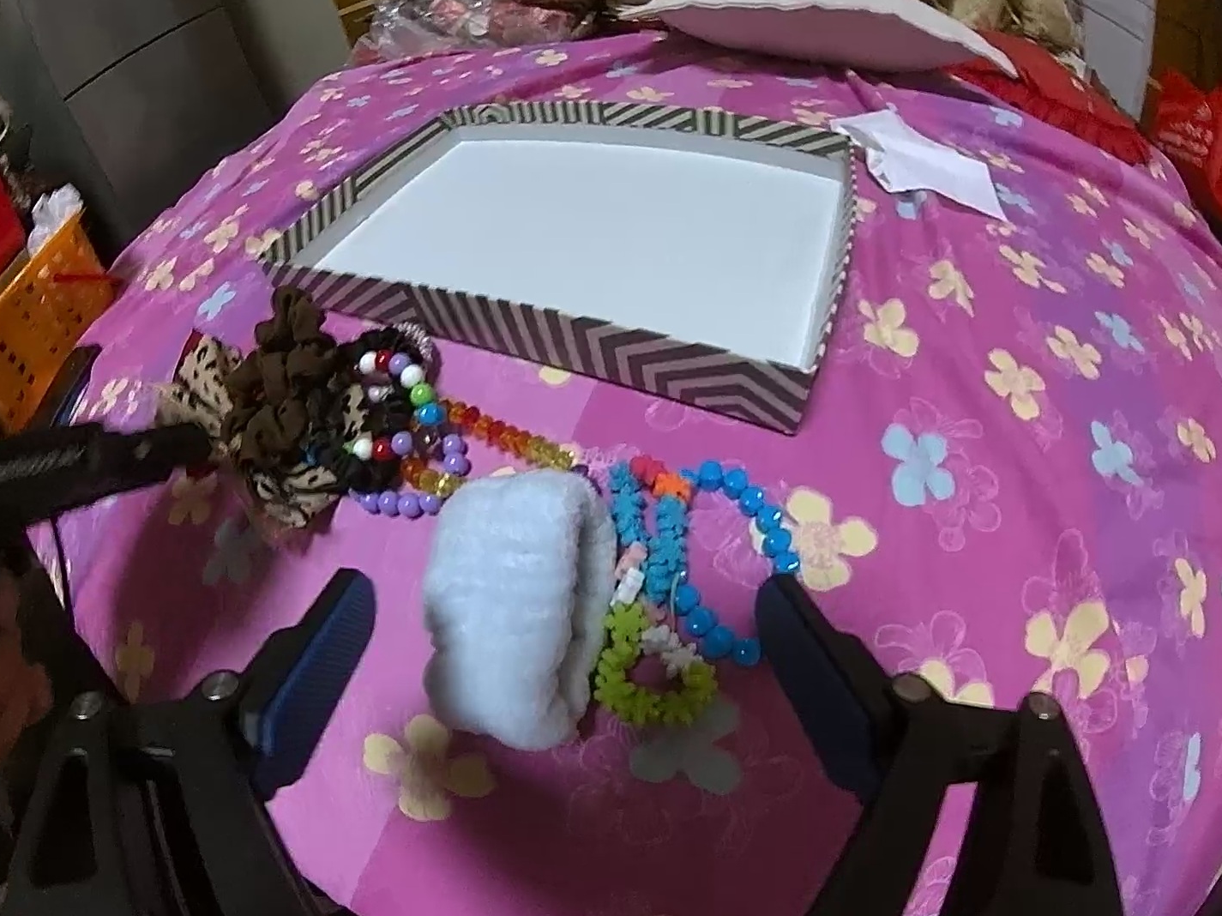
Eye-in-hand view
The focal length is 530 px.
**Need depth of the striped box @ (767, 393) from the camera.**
17.6 centimeters

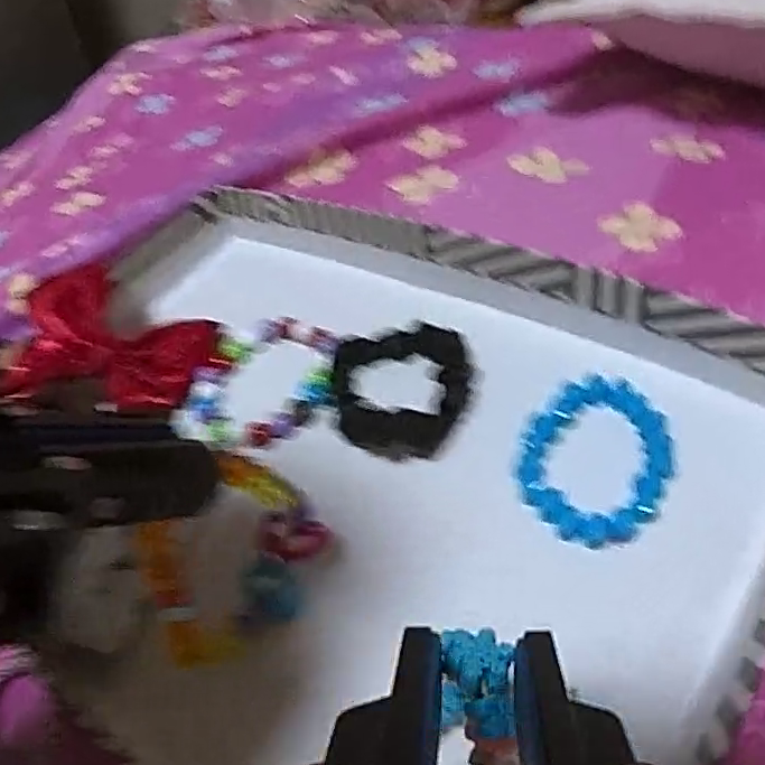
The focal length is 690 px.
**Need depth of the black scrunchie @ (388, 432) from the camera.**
24.9 centimeters

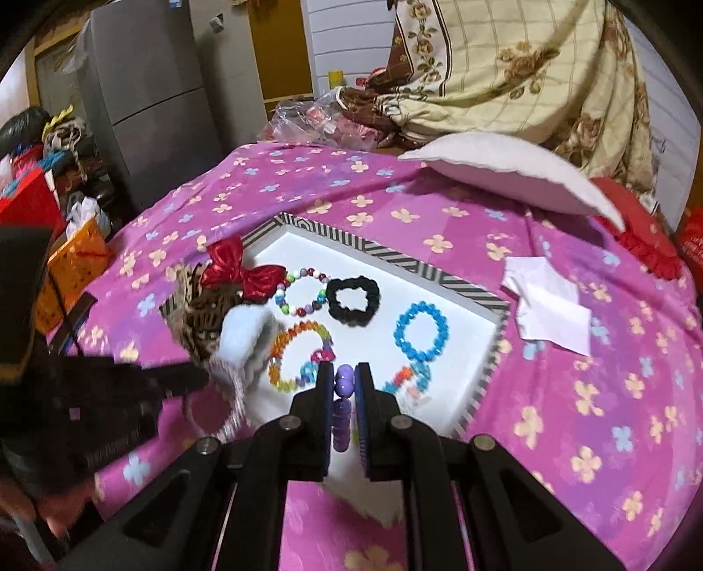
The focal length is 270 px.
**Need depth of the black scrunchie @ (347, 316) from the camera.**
27.3 centimeters

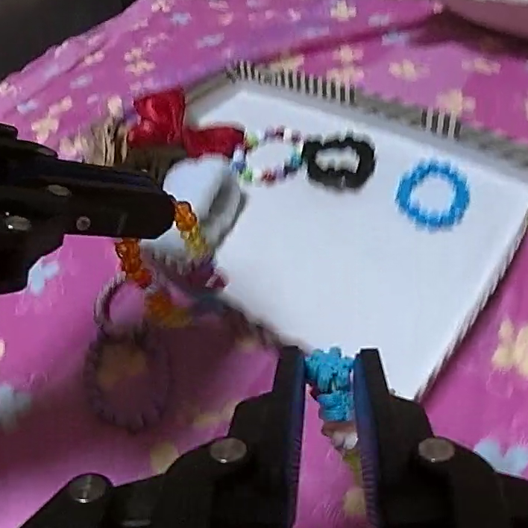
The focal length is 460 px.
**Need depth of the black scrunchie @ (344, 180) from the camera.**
34.6 centimeters

